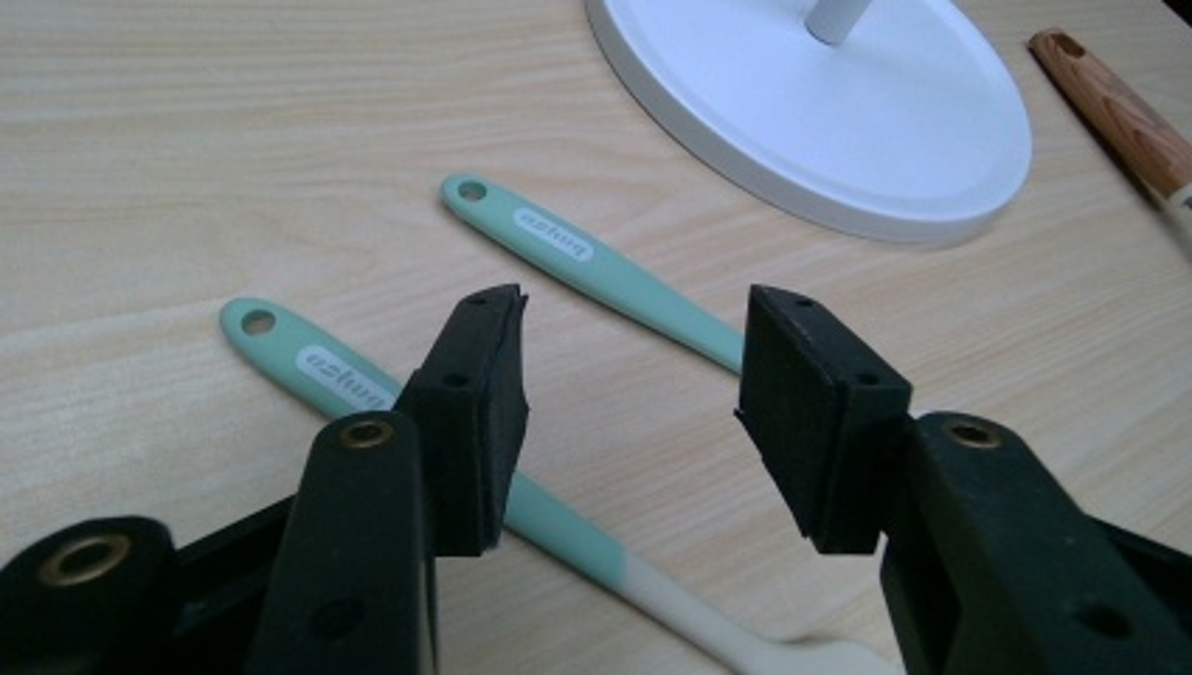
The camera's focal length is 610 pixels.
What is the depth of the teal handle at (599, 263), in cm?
17.9
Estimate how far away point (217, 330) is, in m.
0.140
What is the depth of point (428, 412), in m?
0.077
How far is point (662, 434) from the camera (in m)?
0.160
